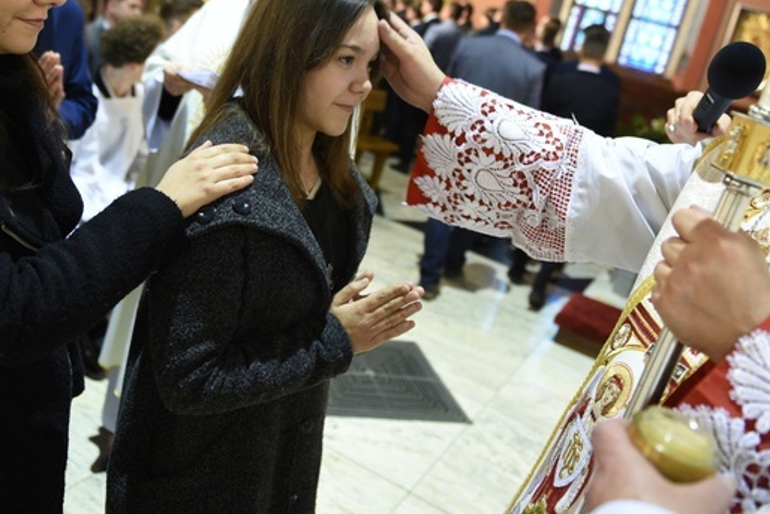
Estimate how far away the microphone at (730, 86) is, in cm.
152.9
